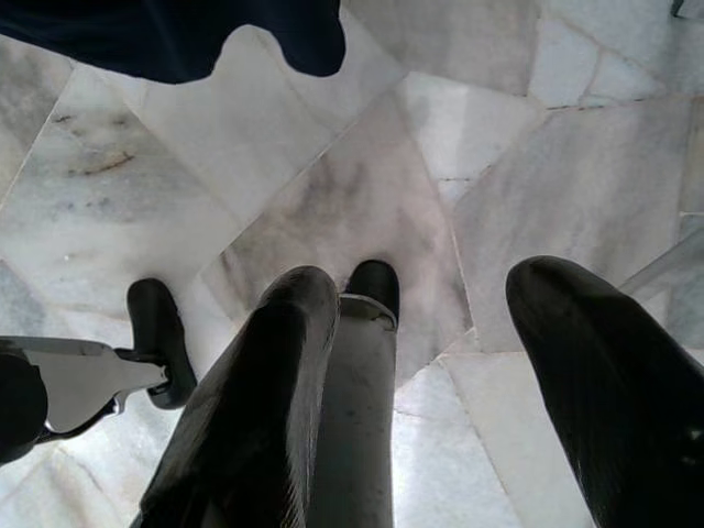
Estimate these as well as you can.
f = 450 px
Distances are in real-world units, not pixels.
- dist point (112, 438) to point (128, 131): 479 millimeters
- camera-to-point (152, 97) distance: 630 millimeters
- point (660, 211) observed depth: 588 millimeters
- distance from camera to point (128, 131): 640 millimeters
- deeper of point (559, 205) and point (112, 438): Point (112, 438)
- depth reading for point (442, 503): 657 millimeters
